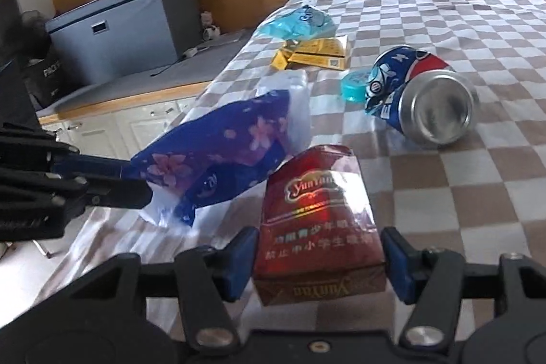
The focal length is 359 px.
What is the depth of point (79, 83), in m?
1.459
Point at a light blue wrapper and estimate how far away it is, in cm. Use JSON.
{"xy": [301, 23], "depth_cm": 45.7}
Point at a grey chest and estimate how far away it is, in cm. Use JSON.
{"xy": [122, 28], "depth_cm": 130.9}
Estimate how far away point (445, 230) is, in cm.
19.3
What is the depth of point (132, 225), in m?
0.232
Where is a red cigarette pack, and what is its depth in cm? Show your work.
Position in the image: (319, 220)
Opposite edges: (260, 233), (372, 214)
Size in pixels = sqrt((372 - 260)^2 + (233 - 214)^2) = 114 px
True size: about 4.4 cm
Distance from the camera = focal length * true size / size in pixels = 359 * 4.4 / 114 = 13.9 cm
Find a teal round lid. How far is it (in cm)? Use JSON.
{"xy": [353, 86], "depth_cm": 34.5}
